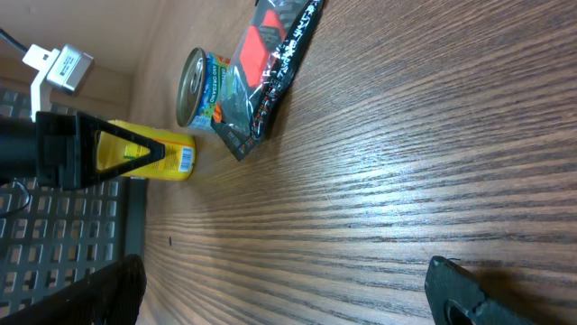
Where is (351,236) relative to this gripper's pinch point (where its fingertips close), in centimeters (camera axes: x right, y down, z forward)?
(3.1, 0.0, 4.2)

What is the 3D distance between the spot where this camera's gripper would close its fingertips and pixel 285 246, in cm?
8.4

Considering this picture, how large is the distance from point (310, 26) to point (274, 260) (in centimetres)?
14.8

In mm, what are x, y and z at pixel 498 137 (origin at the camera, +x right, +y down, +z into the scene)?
(69, -8, 94)

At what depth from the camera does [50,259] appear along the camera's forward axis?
0.42 m

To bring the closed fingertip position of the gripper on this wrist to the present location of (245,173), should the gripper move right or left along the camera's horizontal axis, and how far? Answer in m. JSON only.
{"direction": "left", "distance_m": 0.031}

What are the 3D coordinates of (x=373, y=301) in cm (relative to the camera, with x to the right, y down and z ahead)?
(3.7, 5.9, 12.3)

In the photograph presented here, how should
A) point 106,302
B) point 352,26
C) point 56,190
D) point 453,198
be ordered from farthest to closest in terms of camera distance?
point 56,190
point 352,26
point 453,198
point 106,302

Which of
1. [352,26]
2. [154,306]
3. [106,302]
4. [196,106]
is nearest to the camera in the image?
[106,302]

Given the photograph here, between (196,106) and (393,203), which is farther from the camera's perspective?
(196,106)

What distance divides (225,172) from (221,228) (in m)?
0.05

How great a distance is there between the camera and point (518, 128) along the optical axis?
8.9cm

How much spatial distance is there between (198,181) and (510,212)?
279mm

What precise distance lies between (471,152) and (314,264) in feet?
0.30

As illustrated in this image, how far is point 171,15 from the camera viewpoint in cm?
55.6

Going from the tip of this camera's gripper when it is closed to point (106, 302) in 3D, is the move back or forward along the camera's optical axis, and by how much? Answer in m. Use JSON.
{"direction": "back", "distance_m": 0.019}

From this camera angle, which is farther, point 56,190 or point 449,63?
point 56,190

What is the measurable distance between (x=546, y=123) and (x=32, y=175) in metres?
0.35

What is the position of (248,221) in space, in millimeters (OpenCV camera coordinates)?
(-28, 44, 216)

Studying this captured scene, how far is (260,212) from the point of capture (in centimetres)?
20.5

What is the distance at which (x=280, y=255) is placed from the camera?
0.18 meters

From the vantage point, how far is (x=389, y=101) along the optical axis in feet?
0.42

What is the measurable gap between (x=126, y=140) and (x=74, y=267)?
11.53 inches

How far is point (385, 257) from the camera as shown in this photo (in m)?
0.12

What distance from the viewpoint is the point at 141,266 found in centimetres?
9.3

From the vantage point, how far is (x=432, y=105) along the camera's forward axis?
113 mm
